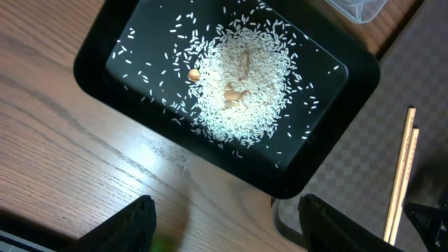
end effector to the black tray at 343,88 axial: 201 mm
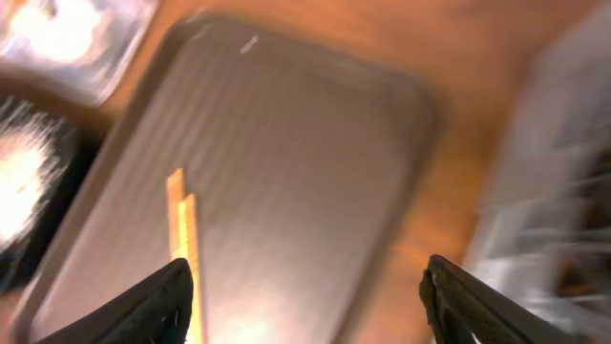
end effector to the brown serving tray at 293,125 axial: 219 mm
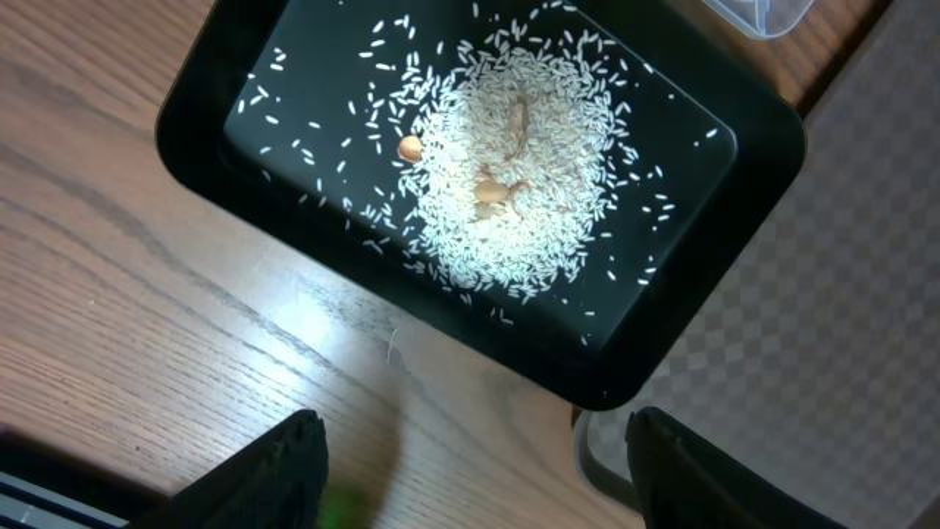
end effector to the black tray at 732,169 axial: 202 mm
